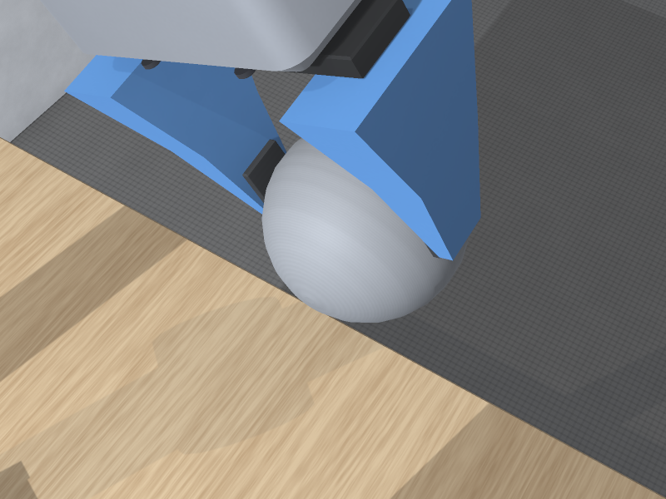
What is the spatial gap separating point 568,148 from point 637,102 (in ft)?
0.61

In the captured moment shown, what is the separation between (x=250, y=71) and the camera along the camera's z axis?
0.22 m

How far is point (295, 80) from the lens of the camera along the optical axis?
1850mm

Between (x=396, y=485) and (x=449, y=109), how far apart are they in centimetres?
41.2

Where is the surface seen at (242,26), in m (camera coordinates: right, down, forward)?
(-0.017, -0.043, 0.195)

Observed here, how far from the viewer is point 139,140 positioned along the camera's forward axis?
68.53 inches

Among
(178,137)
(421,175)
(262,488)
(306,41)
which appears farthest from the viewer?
(262,488)

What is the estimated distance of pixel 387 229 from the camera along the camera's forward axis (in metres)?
0.25

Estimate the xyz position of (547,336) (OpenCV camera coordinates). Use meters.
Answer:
(0.324, 0.131, 1.547)

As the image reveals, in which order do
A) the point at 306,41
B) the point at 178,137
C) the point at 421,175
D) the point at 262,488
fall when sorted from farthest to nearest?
the point at 262,488
the point at 178,137
the point at 421,175
the point at 306,41

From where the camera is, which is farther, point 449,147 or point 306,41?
point 449,147

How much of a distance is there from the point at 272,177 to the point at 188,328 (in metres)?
0.39

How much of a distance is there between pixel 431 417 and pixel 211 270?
17.6cm

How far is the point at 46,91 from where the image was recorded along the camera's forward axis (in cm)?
174.1

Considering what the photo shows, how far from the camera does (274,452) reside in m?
0.61

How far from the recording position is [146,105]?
26.0 centimetres

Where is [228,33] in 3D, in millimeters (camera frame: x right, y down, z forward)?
(-20, -42, 200)

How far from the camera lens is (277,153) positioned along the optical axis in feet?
0.95

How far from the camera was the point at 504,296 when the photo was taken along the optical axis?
1.59 m

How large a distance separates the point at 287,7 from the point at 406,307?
101mm

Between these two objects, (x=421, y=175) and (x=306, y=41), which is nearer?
(x=306, y=41)

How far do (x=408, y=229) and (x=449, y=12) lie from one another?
0.06m

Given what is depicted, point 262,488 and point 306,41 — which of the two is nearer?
point 306,41
